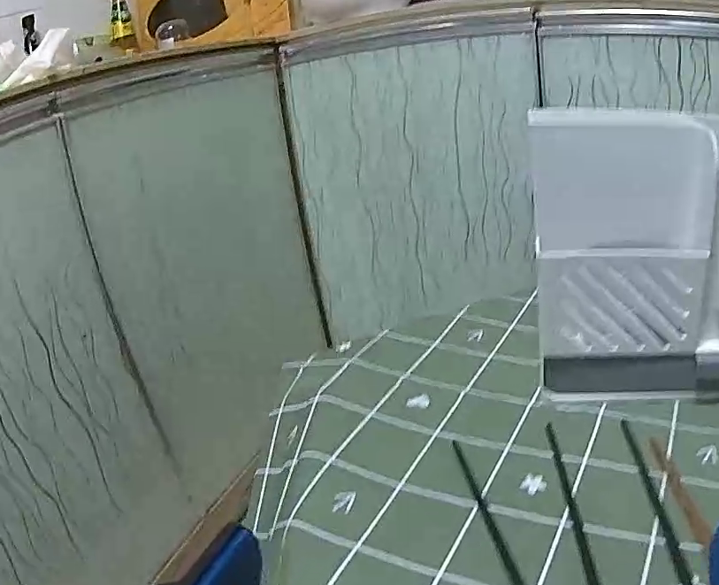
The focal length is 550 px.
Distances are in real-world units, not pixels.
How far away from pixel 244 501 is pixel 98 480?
1.076ft

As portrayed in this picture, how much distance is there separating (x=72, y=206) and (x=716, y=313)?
0.680 metres

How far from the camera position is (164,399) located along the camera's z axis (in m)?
0.758

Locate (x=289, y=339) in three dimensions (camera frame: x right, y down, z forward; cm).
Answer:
(-13.4, 8.6, 102.9)

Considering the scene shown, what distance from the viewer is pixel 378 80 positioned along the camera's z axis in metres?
0.846

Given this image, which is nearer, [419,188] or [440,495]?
[440,495]

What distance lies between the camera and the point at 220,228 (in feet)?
2.793

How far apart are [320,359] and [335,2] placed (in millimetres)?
653

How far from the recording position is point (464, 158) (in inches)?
32.60

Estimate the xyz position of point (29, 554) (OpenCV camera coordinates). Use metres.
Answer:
(-0.433, 0.290, 0.531)

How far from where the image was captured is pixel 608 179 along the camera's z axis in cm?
29.0

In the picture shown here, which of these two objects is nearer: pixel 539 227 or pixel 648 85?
pixel 539 227

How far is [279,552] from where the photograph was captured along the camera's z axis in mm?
278

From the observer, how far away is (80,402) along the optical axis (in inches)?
24.67

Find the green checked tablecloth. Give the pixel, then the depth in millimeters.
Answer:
(393, 498), 292 millimeters

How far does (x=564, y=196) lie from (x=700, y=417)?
6.65 inches

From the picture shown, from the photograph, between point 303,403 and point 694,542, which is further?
point 303,403

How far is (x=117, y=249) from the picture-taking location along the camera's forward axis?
26.76 inches
